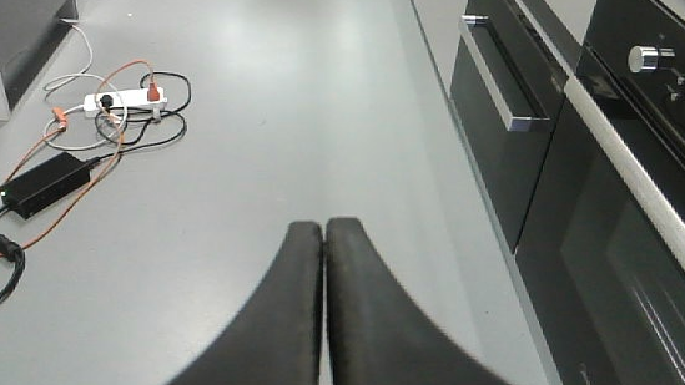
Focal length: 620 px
the oven at (626, 256) observed depth (cm) = 80.4
width of the black adapter brick at (58, 176) (cm) = 9.6
closer: the long metal handle at (681, 243) or the white power strip at (135, 97) = long metal handle
